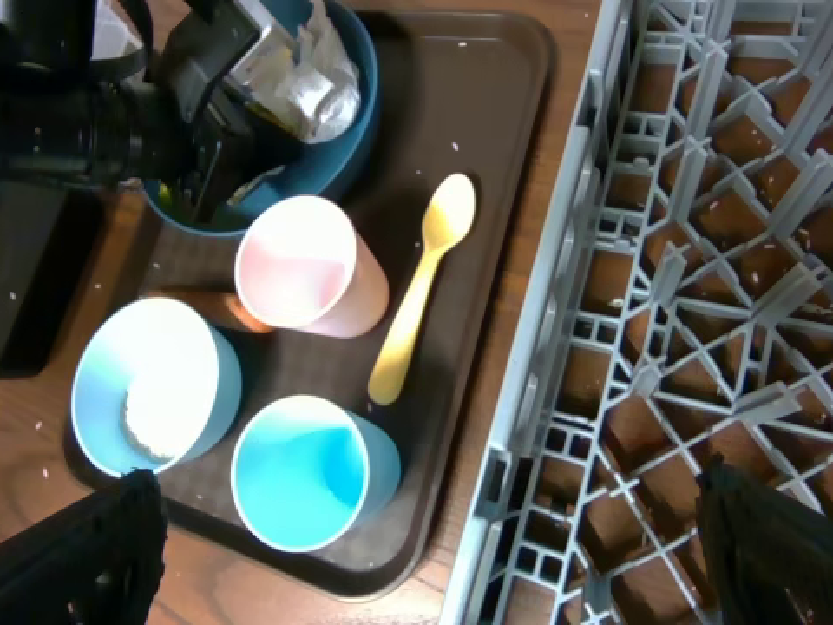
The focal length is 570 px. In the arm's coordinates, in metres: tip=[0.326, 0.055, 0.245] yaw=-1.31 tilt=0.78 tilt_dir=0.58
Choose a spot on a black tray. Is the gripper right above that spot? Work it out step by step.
Black tray: pixel (462, 89)
Where the gripper would land: (549, 493)
Error right in the picture: about -0.045 m
Error up in the picture: about 0.280 m
Picture right, in the arm's axes = (cos(yaw), sin(yaw)) = (cos(-1.31), sin(-1.31)) = (0.258, -0.966)
Picture up, in the arm's axes = (-sin(yaw), cos(yaw)) = (0.966, 0.258)
Move = error right * picture right + error up * picture up = -0.045 * (0.258, -0.966) + 0.280 * (0.966, 0.258) = (0.259, 0.116) m
New position = tip + move = (0.326, 0.055) + (0.259, 0.116) = (0.585, 0.171) m
Length of the move = sqrt(0.259^2 + 0.116^2) = 0.284 m
Lined up (within 0.02 m)? 0.284 >= 0.02, so no
